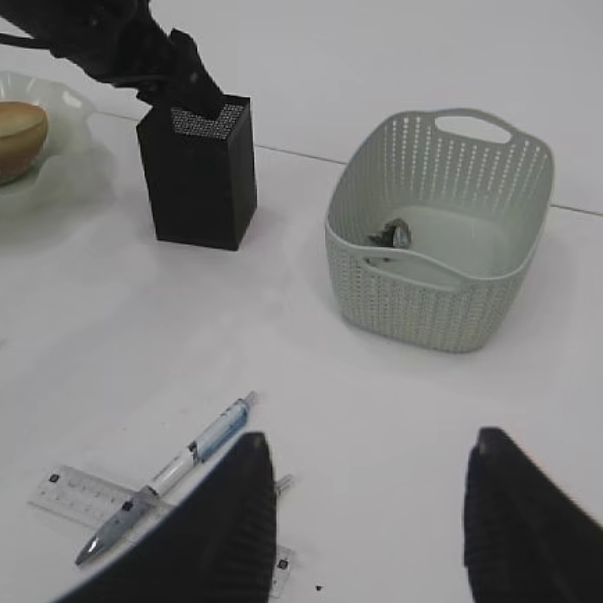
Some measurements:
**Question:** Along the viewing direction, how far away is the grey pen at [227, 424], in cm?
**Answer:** 45.5 centimetres.

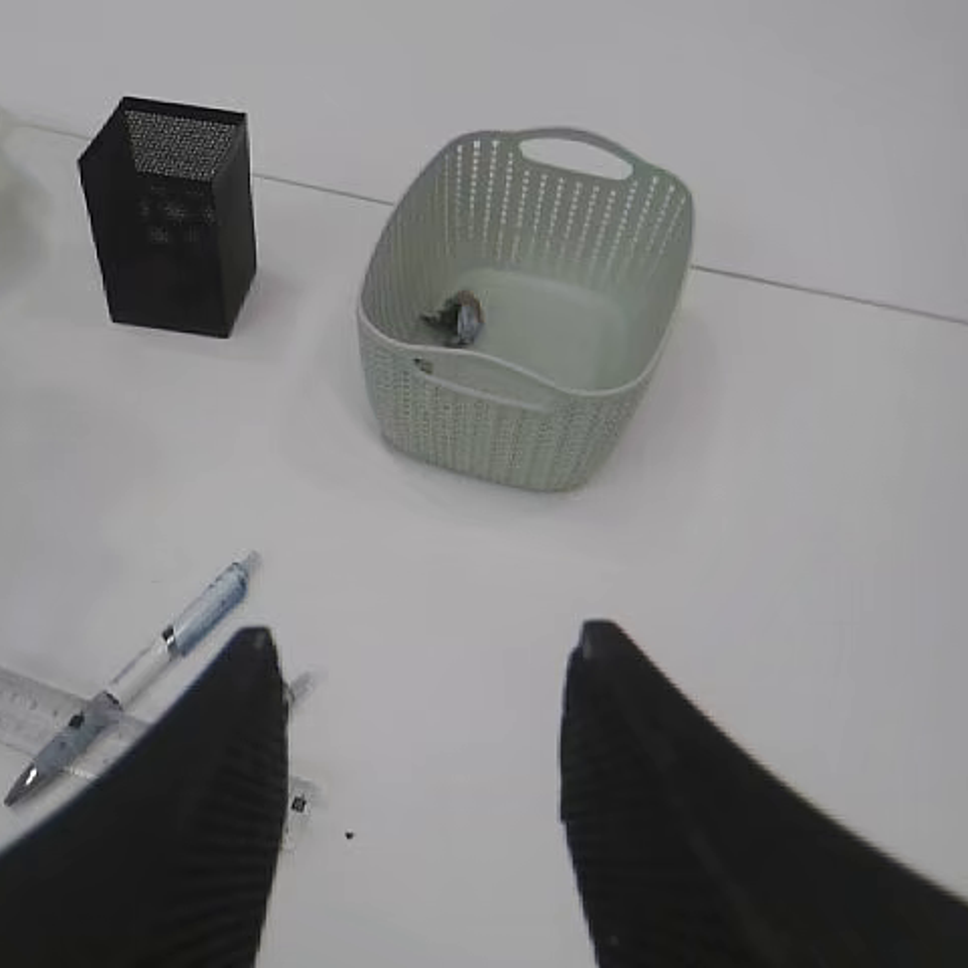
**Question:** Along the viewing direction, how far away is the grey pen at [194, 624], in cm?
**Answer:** 45.1 centimetres.

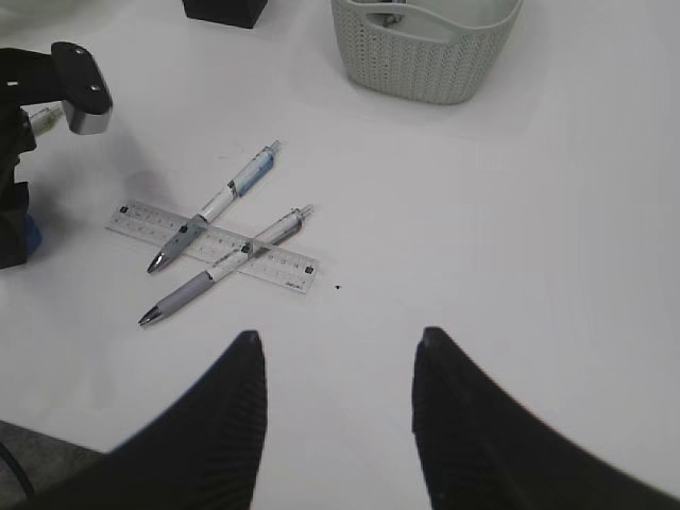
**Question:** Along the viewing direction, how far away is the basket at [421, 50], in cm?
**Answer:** 41.3 centimetres.

